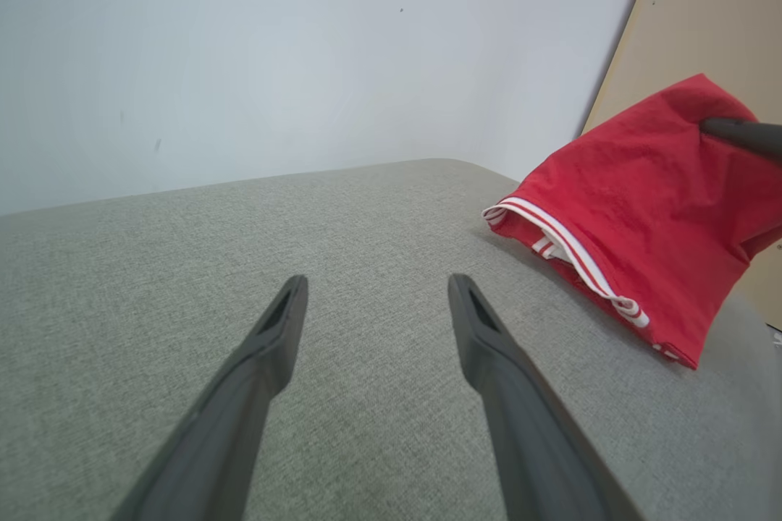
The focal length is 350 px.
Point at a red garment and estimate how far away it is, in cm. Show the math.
Pixel: (652, 207)
Edges: (582, 136), (740, 275)
Size in the image = √((740 − 582)² + (275 − 136)²) = 210 px
Actual size ≈ 15.3 cm
Depth = focal length × actual size / size in the image = 350 × 15.3 / 210 = 25.5 cm
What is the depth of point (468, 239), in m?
0.32
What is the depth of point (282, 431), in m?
0.14
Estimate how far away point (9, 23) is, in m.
0.29
